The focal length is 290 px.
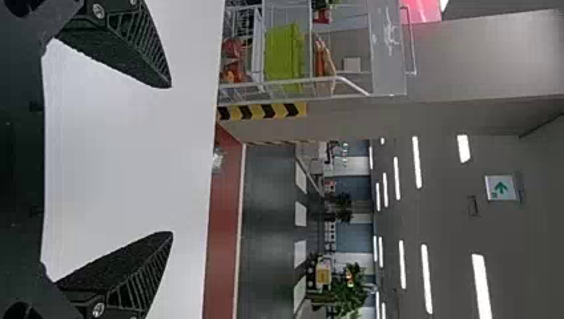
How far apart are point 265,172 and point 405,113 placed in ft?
7.685

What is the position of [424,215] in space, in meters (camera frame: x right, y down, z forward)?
(2.632, 1.098, 5.461)

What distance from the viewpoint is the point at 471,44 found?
6.749 feet

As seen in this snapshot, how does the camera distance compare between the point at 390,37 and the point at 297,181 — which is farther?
the point at 297,181

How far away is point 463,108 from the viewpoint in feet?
6.873

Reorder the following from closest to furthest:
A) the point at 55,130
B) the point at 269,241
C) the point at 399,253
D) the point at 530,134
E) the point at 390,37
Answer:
the point at 55,130 → the point at 390,37 → the point at 530,134 → the point at 269,241 → the point at 399,253

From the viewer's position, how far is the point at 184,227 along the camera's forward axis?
0.479m

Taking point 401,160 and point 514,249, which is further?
point 401,160

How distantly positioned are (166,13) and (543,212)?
3.045 metres

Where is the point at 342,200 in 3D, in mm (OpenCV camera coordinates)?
(1996, 1488, 10288)

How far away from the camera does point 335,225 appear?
400.41 inches

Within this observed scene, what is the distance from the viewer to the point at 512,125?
7.714ft

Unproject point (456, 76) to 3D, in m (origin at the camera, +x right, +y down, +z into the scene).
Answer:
(1.202, -0.578, 2.021)

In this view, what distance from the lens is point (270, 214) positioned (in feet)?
14.176

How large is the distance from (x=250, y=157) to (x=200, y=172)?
3.060 meters

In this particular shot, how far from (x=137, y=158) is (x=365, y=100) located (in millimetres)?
2010

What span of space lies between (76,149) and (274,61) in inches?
55.84

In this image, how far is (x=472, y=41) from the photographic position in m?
2.059

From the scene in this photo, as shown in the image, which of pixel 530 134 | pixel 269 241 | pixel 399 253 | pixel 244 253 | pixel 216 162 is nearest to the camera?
pixel 216 162

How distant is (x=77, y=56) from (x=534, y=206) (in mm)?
3218

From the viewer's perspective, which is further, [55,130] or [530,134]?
[530,134]

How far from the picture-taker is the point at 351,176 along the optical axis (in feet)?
34.132

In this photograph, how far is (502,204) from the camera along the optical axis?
2909mm
